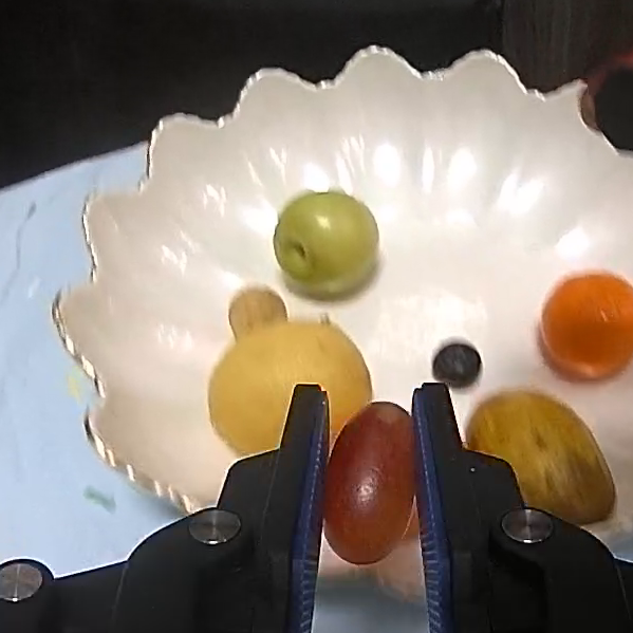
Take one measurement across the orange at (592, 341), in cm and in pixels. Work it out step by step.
Actual size: about 4.6 cm
Edges: (592, 271), (592, 382)
Size in pixels = 382 - 271 = 111 px
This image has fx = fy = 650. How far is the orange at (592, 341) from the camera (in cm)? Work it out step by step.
Depth = focal length * actual size / size in pixels = 650 * 4.6 / 111 = 26.9 cm
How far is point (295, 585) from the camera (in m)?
0.070
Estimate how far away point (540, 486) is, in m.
0.176
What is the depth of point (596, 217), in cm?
31.4
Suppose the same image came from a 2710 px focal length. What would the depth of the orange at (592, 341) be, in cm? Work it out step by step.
Depth = focal length * actual size / size in pixels = 2710 * 4.6 / 111 = 112.3 cm
